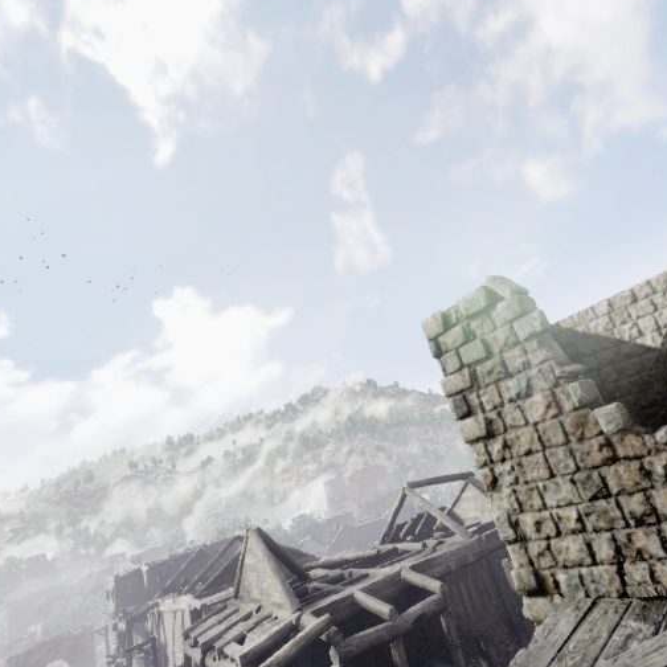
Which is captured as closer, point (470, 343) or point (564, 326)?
point (470, 343)

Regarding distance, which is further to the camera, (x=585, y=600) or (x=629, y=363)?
(x=629, y=363)

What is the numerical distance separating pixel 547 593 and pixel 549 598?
3.0 inches

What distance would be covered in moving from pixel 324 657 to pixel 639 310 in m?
15.3

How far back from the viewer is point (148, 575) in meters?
43.5

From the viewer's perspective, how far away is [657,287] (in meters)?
9.77

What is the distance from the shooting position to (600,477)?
232 inches

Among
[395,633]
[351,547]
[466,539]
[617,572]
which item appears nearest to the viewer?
[617,572]

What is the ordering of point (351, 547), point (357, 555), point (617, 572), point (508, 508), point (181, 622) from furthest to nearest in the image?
point (351, 547), point (181, 622), point (357, 555), point (508, 508), point (617, 572)

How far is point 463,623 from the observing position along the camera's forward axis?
17.9 metres

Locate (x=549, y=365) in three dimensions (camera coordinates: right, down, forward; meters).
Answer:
(3.44, 0.52, 6.44)

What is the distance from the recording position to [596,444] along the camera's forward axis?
5930 mm

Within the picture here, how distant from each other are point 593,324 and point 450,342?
570 cm

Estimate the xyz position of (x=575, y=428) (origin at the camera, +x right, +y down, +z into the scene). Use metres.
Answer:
(3.66, 1.43, 6.15)

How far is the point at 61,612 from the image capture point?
82.1 m

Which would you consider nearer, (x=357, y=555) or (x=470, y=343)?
(x=470, y=343)

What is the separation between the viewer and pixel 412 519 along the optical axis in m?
26.7

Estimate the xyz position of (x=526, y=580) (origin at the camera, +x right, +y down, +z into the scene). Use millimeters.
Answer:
(3074, 3904, 6614)

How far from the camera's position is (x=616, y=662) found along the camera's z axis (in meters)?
4.21

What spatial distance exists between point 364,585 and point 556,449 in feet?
45.1

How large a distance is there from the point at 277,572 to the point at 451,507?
14.4 meters

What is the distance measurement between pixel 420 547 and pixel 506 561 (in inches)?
261

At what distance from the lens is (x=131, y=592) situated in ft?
145
